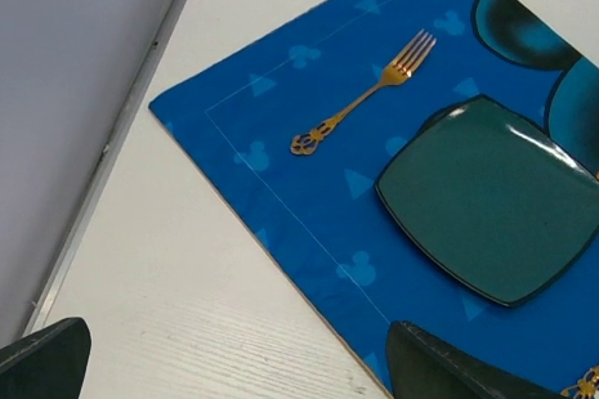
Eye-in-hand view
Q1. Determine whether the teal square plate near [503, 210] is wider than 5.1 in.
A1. yes

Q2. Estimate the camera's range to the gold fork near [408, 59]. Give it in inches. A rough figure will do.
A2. Maybe 22 in.

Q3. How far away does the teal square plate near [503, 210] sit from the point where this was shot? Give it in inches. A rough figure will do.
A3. That's 19 in.

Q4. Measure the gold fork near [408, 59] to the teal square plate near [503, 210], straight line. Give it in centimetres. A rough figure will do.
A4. About 20 cm apart.

